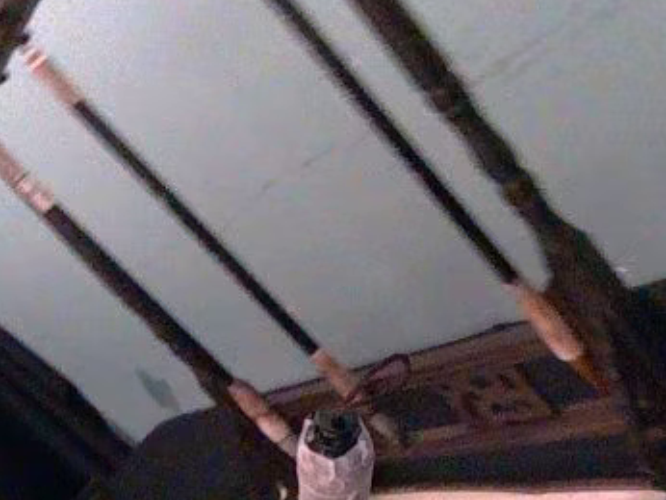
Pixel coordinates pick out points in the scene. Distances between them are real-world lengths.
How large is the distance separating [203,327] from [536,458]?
0.438 meters

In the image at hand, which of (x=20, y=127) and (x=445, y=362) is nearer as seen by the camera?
(x=445, y=362)

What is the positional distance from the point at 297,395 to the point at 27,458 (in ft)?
2.472

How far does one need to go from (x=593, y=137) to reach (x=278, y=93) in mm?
200

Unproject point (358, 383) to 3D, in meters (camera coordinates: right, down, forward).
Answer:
(0.012, 0.065, 0.366)

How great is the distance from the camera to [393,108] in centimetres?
46.9

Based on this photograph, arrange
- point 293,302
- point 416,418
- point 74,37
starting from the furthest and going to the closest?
point 293,302 > point 74,37 > point 416,418

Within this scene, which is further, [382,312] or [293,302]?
[293,302]

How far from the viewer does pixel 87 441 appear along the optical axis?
3.453 ft

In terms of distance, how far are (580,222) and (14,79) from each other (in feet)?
1.510

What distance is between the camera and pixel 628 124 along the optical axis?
40.5 centimetres

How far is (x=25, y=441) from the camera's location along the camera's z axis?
1.024m

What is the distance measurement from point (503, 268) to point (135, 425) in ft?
2.942

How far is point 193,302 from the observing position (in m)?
0.743

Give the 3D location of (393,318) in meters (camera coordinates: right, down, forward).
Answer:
(0.048, 0.055, 0.608)

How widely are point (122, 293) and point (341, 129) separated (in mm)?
182

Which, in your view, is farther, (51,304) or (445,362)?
(51,304)

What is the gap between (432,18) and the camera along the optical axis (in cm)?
41.7

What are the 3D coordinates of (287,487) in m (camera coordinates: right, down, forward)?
(-0.028, 0.147, 0.457)

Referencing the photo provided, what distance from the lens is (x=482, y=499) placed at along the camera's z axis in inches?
16.13

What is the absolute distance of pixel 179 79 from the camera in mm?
537

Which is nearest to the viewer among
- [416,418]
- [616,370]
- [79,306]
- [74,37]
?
[616,370]

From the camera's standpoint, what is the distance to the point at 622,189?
0.433 m
